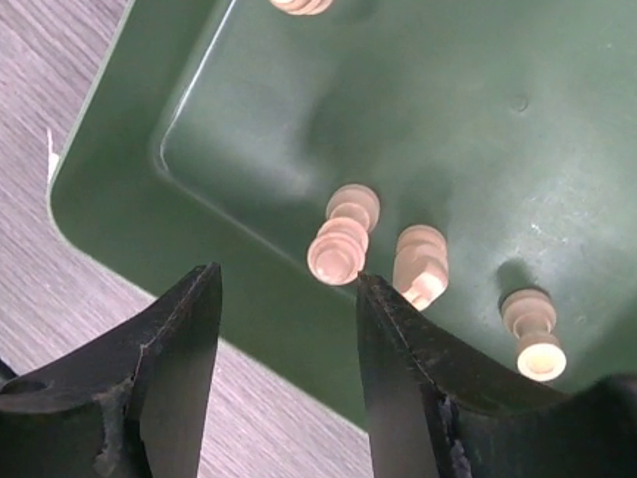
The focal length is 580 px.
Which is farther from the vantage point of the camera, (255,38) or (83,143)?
(255,38)

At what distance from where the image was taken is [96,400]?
0.063 m

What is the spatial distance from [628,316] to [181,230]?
151 millimetres

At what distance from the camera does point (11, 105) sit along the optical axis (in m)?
0.207

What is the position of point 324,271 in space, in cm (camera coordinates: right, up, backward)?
(0.1, -0.9, -15.6)

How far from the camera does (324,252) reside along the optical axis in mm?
154

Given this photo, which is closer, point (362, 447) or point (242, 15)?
point (242, 15)

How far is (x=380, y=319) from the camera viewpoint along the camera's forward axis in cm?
10.7

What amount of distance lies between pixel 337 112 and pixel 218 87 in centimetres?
4.1

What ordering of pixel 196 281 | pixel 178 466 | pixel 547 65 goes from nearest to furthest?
pixel 178 466 → pixel 196 281 → pixel 547 65

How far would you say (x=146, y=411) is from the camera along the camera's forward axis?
0.078 m

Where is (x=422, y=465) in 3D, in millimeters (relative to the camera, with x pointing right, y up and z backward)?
(13, -28, -73)

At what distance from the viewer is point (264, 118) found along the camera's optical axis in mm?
190

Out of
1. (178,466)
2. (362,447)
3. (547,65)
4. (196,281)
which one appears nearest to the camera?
(178,466)

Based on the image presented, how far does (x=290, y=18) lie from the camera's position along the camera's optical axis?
0.575ft

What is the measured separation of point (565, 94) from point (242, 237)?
0.374 feet

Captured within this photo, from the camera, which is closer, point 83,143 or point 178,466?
point 178,466

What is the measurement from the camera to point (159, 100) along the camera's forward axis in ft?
0.596

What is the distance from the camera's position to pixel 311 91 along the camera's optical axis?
18.4cm

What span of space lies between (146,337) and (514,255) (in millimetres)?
136

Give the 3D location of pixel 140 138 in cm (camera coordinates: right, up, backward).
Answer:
(-5.9, 3.3, -18.8)

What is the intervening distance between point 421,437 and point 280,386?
168 mm

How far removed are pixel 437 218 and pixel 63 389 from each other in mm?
144
